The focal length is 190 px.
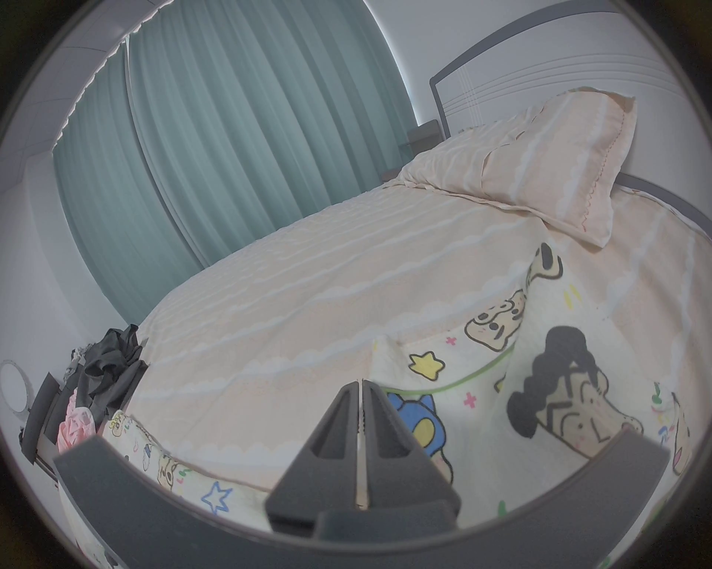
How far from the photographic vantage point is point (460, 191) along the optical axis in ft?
1.09

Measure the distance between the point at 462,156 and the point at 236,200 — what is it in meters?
1.26

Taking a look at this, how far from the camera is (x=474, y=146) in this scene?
347 mm

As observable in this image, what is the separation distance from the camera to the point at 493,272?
146 millimetres

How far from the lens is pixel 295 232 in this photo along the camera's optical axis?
0.64 metres

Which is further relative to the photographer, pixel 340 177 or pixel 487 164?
pixel 340 177

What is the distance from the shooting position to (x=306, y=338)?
6.70 inches

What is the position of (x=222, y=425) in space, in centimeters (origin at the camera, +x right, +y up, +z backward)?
(-10.9, -11.5, -11.4)

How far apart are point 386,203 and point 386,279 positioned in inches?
14.35

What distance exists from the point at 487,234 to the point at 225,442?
12.78 inches

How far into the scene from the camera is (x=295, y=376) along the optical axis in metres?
0.14

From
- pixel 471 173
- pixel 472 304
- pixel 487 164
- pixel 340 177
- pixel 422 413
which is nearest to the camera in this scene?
pixel 422 413

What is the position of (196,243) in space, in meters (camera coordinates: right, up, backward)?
(-1.132, 0.291, -1.103)

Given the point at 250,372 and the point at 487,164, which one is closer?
the point at 250,372

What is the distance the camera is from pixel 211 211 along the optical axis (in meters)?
1.05

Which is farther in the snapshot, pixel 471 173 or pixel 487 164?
pixel 471 173

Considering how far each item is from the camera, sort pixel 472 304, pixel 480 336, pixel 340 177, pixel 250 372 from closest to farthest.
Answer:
pixel 480 336 → pixel 472 304 → pixel 250 372 → pixel 340 177

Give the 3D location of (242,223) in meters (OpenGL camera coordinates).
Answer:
(-0.755, 0.405, -1.137)

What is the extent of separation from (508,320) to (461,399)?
0.06 meters

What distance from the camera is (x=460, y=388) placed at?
89mm

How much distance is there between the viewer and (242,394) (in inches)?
5.38

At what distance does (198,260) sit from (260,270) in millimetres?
1217

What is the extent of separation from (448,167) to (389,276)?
0.35 metres
